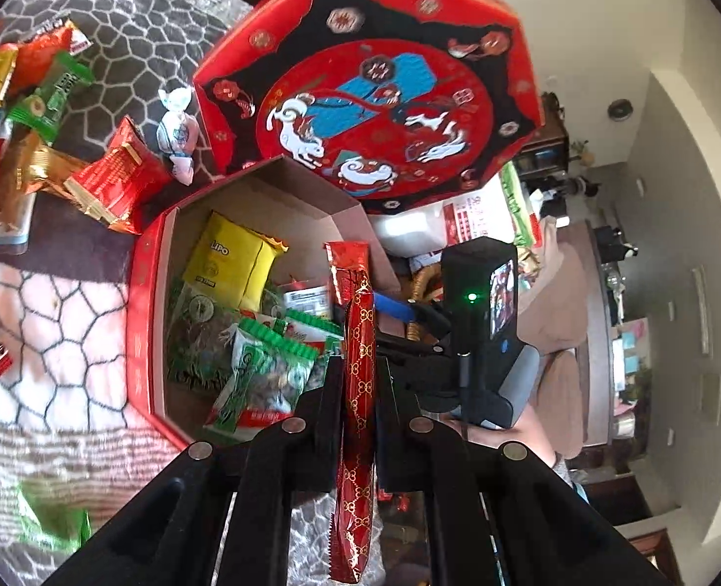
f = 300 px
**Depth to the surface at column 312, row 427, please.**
Relative to the camera, the surface at column 312, row 427 sits at a depth of 8 cm.

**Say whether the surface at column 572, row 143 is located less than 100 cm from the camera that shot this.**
nope

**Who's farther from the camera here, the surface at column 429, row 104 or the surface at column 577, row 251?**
Of the surface at column 429, row 104 and the surface at column 577, row 251, the camera is farther from the surface at column 577, row 251.

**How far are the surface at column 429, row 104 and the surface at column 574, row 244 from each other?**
Taking depth into account, the surface at column 429, row 104 and the surface at column 574, row 244 are 187 cm apart.

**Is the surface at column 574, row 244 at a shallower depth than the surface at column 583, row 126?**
yep

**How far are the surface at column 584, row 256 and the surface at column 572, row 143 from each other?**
The distance separating the surface at column 584, row 256 and the surface at column 572, row 143 is roughly 148 cm.

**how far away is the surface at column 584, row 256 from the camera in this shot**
In camera coordinates, the surface at column 584, row 256 has a depth of 149 cm.

